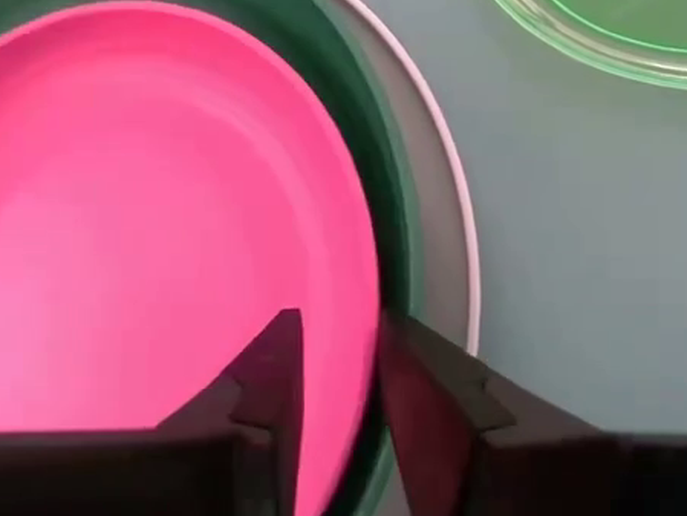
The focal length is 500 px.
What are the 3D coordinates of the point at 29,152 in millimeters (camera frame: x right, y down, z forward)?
(-103, -35, 152)

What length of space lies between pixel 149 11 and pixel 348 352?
11.2 cm

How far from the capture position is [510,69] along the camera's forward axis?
6.33 inches

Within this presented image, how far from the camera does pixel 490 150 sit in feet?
0.514

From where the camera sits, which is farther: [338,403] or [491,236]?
[491,236]

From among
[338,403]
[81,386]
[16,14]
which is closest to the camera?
[338,403]

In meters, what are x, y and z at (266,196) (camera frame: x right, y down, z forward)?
(-0.021, -0.016, 0.133)

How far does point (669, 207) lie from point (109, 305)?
0.519ft

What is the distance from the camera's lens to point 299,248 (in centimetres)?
12.8

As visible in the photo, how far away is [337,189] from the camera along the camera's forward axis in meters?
0.122

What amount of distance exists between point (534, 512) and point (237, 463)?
34mm

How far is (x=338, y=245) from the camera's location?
0.121 m

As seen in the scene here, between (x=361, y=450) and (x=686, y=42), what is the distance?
0.144 m

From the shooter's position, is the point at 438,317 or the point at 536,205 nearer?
the point at 438,317

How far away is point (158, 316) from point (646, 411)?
131 millimetres

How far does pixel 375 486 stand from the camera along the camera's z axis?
0.107m

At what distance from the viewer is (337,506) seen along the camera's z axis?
10.8cm

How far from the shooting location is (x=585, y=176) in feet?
0.493

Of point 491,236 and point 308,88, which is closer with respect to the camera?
point 308,88

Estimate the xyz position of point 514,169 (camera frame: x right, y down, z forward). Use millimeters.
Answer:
(50, -26, 154)

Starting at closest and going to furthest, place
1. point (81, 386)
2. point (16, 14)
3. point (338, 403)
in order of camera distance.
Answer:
point (338, 403) → point (81, 386) → point (16, 14)

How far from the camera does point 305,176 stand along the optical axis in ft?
0.420

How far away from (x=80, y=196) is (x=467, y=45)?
0.132 m
